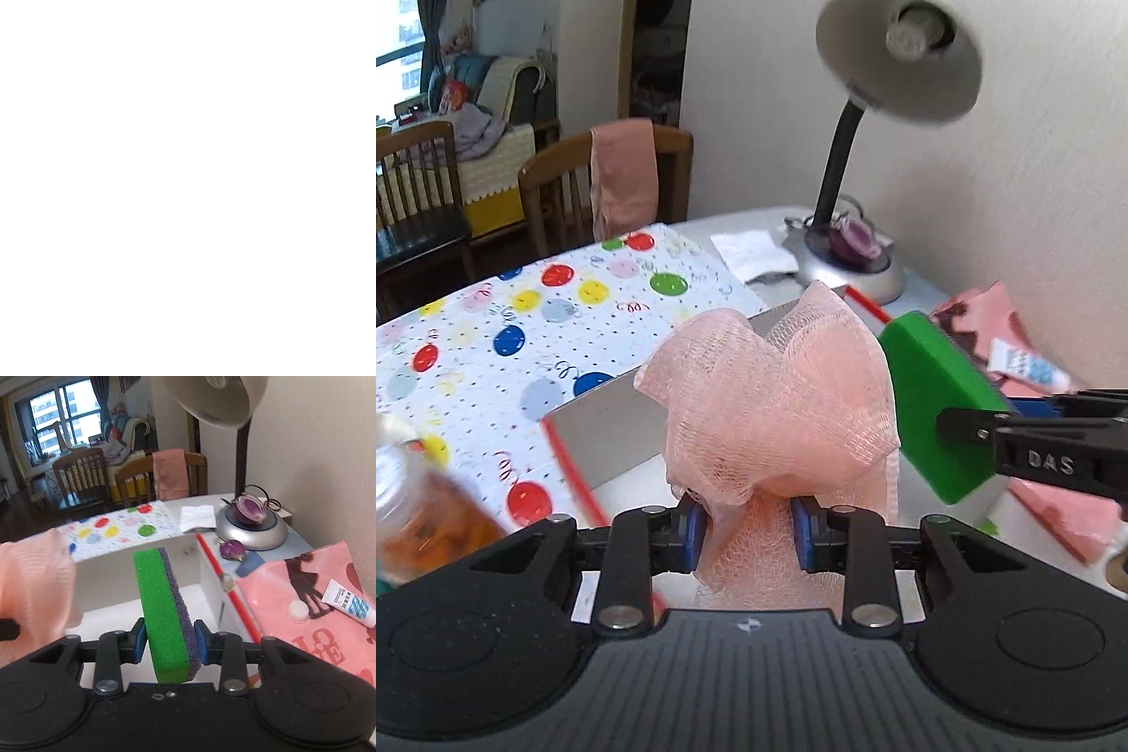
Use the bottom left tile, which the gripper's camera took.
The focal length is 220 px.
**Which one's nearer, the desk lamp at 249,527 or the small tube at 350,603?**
The small tube

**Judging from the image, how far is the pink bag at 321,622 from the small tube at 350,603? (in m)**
About 0.073 metres

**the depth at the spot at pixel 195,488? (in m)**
About 1.094 metres

